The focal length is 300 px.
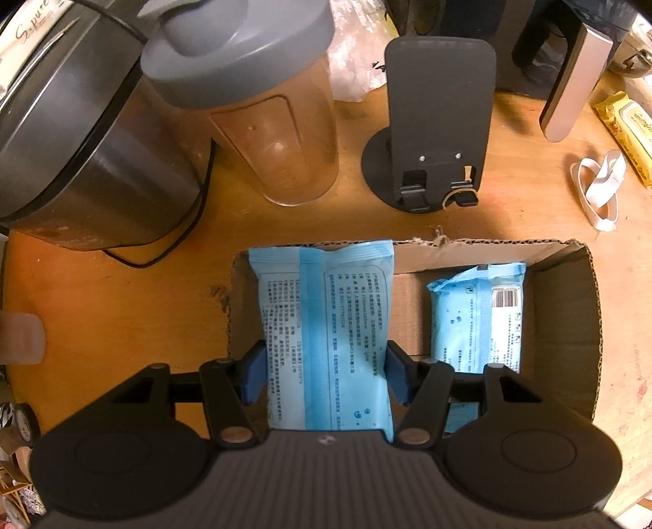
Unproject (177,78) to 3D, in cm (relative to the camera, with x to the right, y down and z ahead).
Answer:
(-5.5, -7.4, 8.6)

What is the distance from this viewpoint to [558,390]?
162 millimetres

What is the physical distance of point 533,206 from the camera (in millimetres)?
226

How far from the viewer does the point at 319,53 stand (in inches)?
3.95

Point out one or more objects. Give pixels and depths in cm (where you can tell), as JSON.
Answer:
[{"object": "open cardboard box", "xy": [571, 325], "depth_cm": 15.9}, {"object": "white band", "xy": [599, 187]}, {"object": "yellow pack", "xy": [631, 130]}, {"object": "light blue wipes pack", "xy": [326, 325], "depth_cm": 13.0}, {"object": "jug", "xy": [268, 121], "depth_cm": 13.0}, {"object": "black phone stand", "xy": [431, 134], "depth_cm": 16.0}]

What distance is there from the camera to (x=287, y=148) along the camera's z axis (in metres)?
0.16

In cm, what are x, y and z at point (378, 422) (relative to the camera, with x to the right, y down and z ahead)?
(2.4, 6.6, 12.2)

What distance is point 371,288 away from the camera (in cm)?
13.4

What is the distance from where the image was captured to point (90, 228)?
16.6 cm

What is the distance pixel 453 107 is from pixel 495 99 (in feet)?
0.59

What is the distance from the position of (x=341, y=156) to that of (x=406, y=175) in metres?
0.09

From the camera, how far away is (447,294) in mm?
199

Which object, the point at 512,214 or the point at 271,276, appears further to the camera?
the point at 512,214

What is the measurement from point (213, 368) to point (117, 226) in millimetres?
160

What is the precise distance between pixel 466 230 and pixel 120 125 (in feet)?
0.85

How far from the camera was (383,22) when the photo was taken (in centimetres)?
18.8

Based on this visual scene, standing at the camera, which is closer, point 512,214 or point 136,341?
point 512,214

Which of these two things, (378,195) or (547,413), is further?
(378,195)
